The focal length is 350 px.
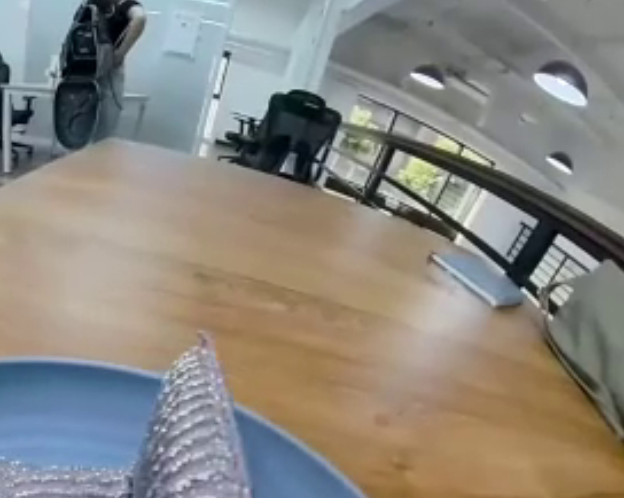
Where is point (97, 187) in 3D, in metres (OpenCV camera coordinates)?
(-0.249, -0.089, 0.374)

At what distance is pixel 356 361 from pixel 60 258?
23.4cm

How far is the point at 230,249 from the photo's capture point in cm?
34.1

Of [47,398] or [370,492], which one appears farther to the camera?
[370,492]

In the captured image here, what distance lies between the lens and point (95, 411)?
0.323 feet

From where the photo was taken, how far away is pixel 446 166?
1523 millimetres

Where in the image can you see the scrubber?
(196, 487)

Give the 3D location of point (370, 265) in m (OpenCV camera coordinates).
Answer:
(0.074, 0.019, 0.471)

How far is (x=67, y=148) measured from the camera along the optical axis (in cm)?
176.6

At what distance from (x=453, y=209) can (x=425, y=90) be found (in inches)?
78.99

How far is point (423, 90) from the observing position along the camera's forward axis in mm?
5591

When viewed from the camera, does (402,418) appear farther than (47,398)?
Yes

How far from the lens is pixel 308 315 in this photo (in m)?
0.28

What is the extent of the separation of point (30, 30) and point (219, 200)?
13.370ft

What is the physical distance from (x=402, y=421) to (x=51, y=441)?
0.671ft

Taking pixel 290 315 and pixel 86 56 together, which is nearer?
pixel 290 315

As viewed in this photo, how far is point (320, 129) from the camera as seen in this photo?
2521 millimetres

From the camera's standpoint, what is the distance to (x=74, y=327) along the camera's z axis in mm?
158
